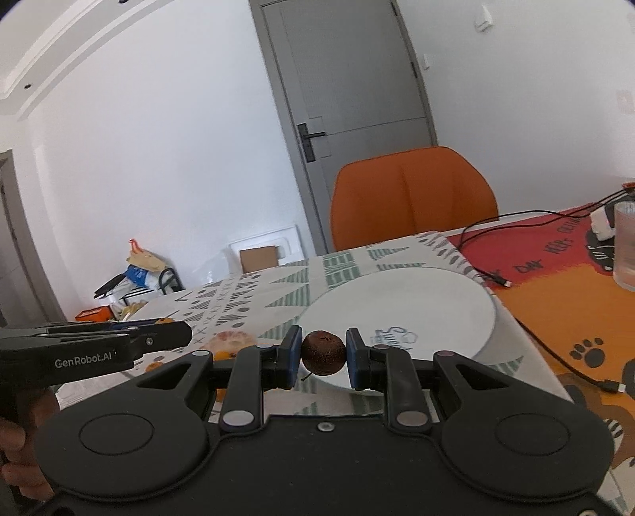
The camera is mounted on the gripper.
Find the depth of the white plate near (x=417, y=306). Measure in mm. Answer in a sentence.
The camera sees the white plate near (x=417, y=306) at a depth of 331 mm.

So which is further, the dark brown-red wrinkled round fruit near (x=322, y=352) or the surface at (x=148, y=123)? Answer in a sentence.
As for the dark brown-red wrinkled round fruit near (x=322, y=352) and the surface at (x=148, y=123), the farther away is the surface at (x=148, y=123).

Which is the closer of the two, the surface at (x=106, y=251) or the surface at (x=164, y=102)? Answer in a sentence.
Looking at the surface at (x=106, y=251) and the surface at (x=164, y=102), the camera sits closer to the surface at (x=164, y=102).

Could you check if the surface at (x=390, y=295) is closer to the camera than 190 mm?
no

From the camera's point of view, is the surface at (x=110, y=261) more than 1400 mm away?
yes

What's the camera's distance to the surface at (x=480, y=350), in mm? Answer in a sentence.
The distance between the camera and the surface at (x=480, y=350) comes out to 202 mm.

Now find how far the dark brown-red wrinkled round fruit near (x=322, y=352) is from the white plate near (x=417, y=306). Measure in mm. Answer in a sentence.
Measured in 3D, the distance from the white plate near (x=417, y=306) to the dark brown-red wrinkled round fruit near (x=322, y=352) is 241 mm.

please estimate depth for the surface at (x=497, y=353)
Measure in mm. Answer in a sentence.
In camera coordinates, the surface at (x=497, y=353) has a depth of 234 mm.

